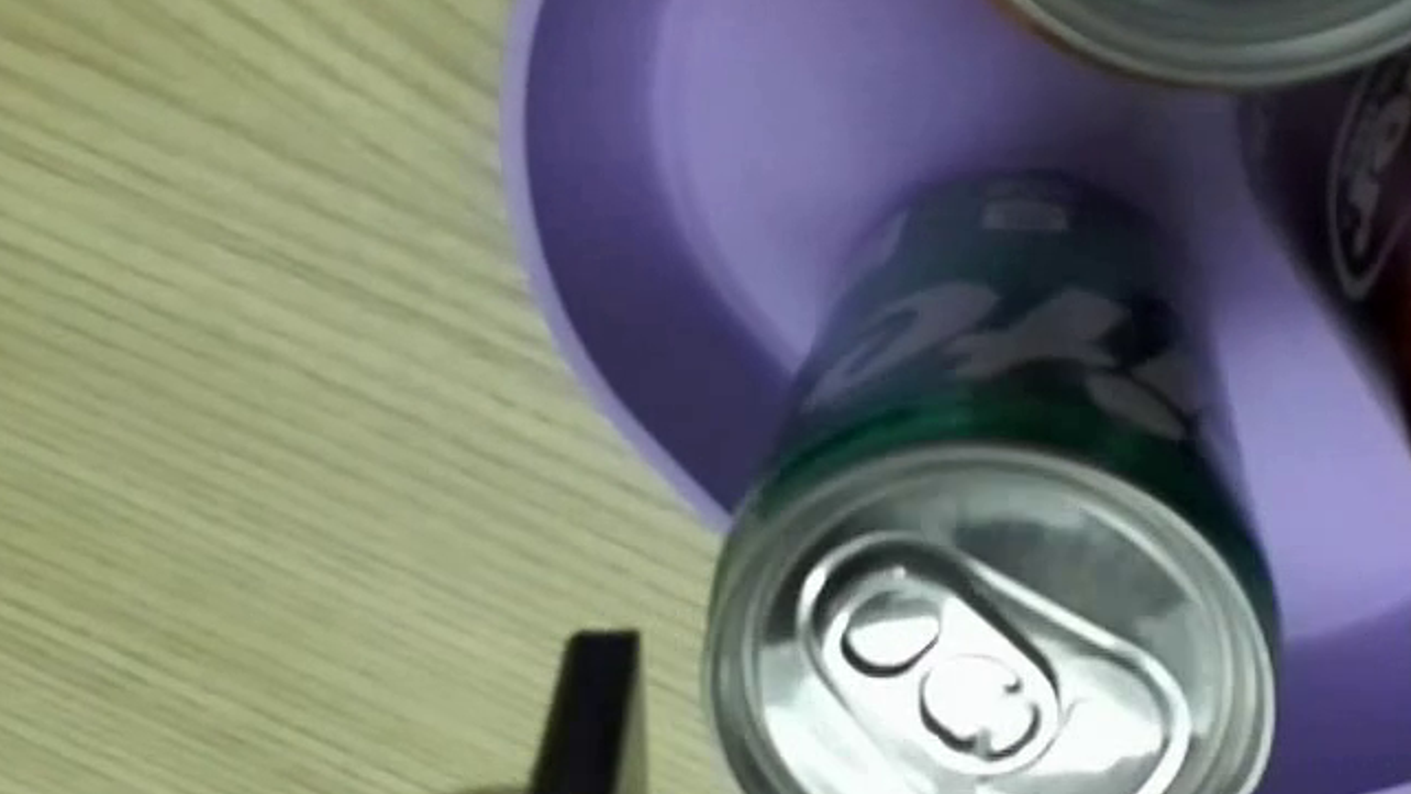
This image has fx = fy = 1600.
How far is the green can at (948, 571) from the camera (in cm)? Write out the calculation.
True size: about 5.2 cm
Edges: (708, 646), (1227, 484)
Apparent size = sqrt((1227 - 708)^2 + (646 - 484)^2) = 544 px
Depth = focal length * true size / apparent size = 1600 * 5.2 / 544 = 15.3 cm
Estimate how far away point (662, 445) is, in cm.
23.2
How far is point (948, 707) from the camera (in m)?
0.154
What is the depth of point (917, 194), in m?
0.241
